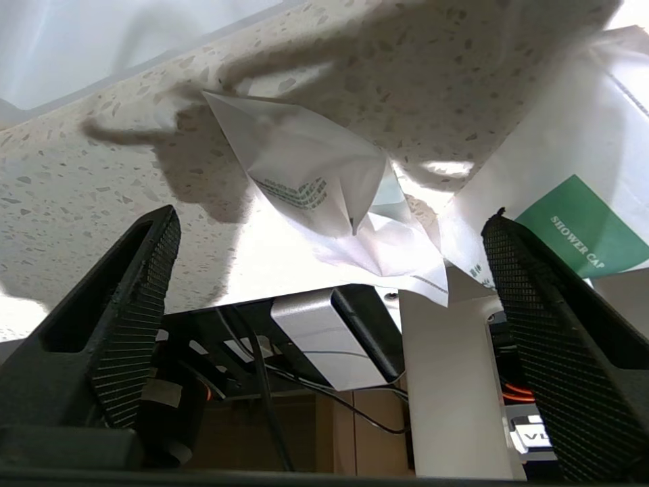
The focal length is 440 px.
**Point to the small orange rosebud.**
I can't spot any small orange rosebud.

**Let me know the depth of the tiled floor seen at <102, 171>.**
I can't spot any tiled floor.

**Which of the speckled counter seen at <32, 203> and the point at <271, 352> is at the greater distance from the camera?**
The point at <271, 352>.

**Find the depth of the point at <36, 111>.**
~0.139 meters.

